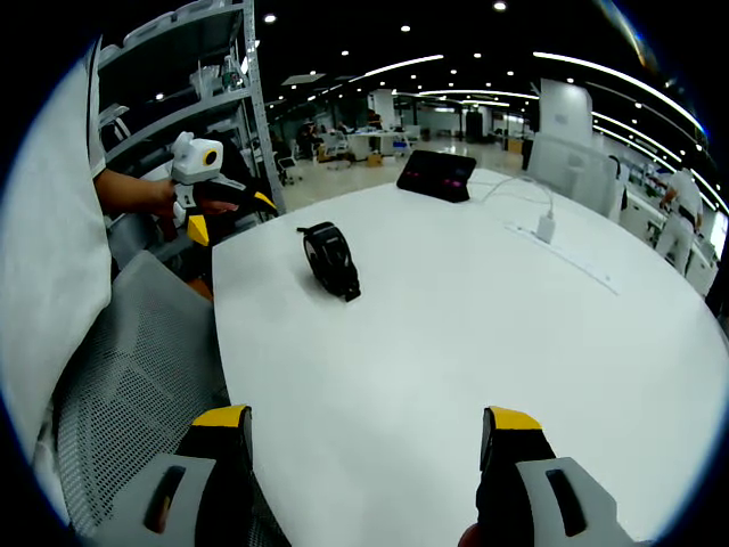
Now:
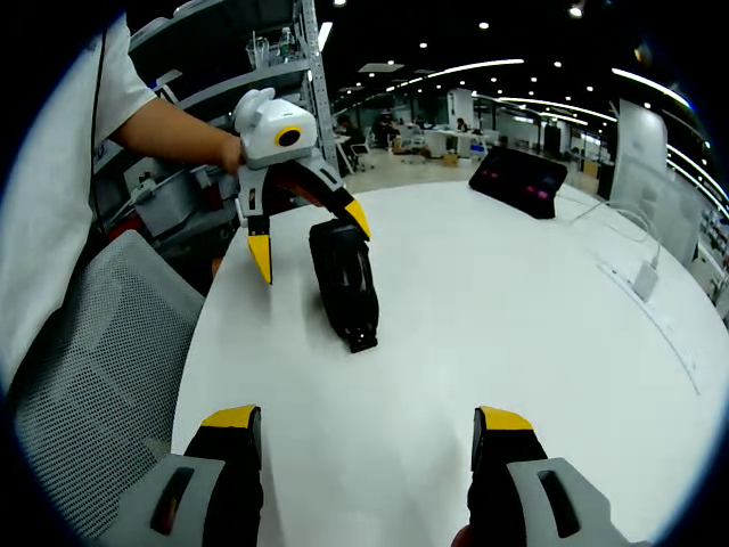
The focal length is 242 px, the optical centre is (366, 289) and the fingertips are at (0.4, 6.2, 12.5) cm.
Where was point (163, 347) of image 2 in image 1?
[188, 346]
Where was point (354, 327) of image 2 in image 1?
[345, 286]
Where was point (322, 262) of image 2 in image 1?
[313, 255]
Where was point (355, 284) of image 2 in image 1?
[340, 263]
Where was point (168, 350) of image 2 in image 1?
[192, 349]
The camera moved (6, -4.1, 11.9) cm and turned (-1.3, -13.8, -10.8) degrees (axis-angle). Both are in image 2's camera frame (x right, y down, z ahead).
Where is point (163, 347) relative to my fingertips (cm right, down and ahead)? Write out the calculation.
Same point in image 1: (188, 346)
Lens distortion: too large to triangulate
Depth ≈ 21.1 cm
Right of the camera ≈ -24.8 cm
Down from the camera ≈ 7.1 cm
Offset = (right, down, depth) - fingertips = (-24.8, 7.1, 21.1) - (0.4, 6.2, 12.5) = (-25.2, 0.9, 8.6) cm
Between the fingers? no
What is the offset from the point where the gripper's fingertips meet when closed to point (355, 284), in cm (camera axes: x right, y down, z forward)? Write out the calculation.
Same point in image 1: (340, 263)
Lens distortion: small
Without the rotation = (340, 263) rotated by (1.3, 13.8, 10.8) degrees = (404, 258)
Shift in x = 404 - 355 = 49 px
Pixels from centre = 404 - 366 = 38 px
Depth = (focal length * move right - pixels from centre * move ahead) / shift = (242 * 6 - 38 * 11.9) / 49 = (1452 - 452.2) / 49 = 999.8 / 49 = 20.4 cm
Right of the camera = (x - centre x) * depth / focal length = (355 - 366) * 20.4 / 242 = -0.9 cm
Down from the camera = (y - centre y) * depth / focal length = (284 - 289) * 20.4 / 242 = -0.4 cm
Offset = (right, down, depth) - fingertips = (-0.9, -0.4, 20.4) - (0.4, 6.2, 12.5) = (-1.3, -6.6, 7.9) cm
Between the fingers? no
